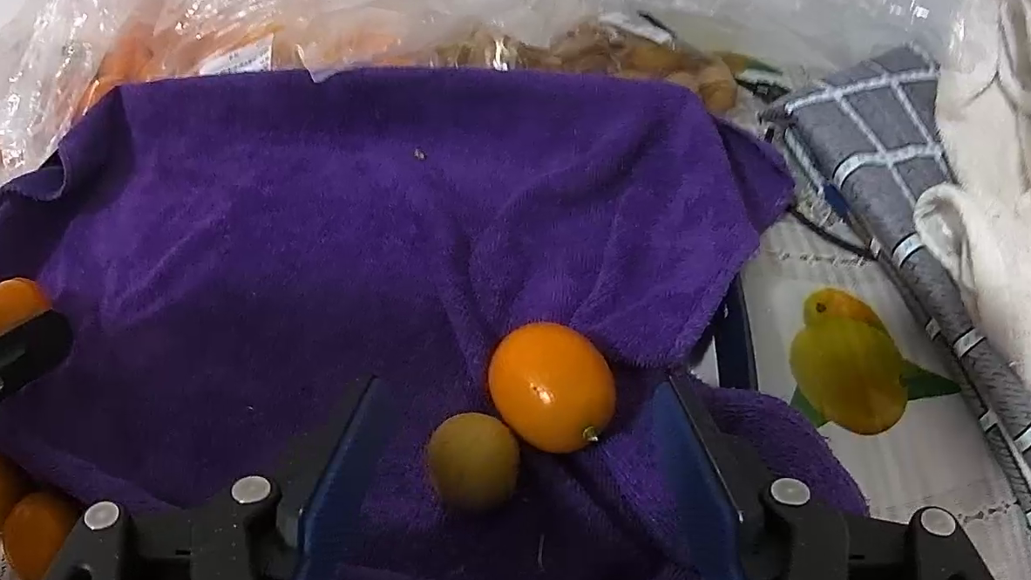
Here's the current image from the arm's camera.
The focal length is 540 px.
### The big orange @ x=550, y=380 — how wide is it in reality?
0.035 m

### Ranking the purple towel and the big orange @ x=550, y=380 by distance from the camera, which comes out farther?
the purple towel

